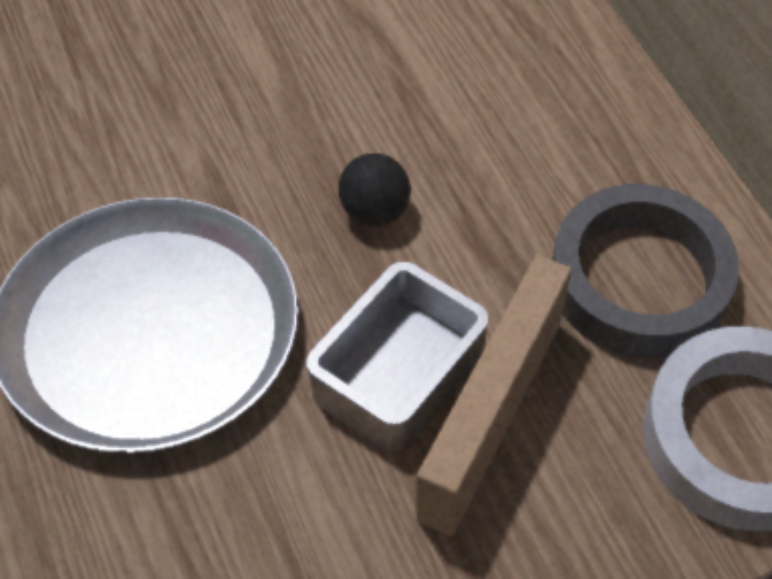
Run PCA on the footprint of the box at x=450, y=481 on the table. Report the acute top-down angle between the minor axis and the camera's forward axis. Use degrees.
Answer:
63
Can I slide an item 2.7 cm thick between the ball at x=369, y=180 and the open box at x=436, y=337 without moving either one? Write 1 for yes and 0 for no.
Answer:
1
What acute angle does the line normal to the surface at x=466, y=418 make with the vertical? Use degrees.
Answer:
0
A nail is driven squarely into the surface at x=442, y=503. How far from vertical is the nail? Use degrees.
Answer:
90
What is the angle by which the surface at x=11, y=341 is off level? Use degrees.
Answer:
37
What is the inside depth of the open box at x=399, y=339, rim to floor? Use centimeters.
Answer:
2.8
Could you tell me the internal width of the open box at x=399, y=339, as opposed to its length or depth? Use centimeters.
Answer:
5.1
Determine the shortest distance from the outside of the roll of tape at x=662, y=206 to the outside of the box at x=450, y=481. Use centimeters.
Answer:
0.5
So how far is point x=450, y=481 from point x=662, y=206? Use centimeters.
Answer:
22.4
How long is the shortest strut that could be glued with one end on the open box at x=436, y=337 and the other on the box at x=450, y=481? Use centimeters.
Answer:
1.0
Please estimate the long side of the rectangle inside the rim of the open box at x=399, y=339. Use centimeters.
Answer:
7.3
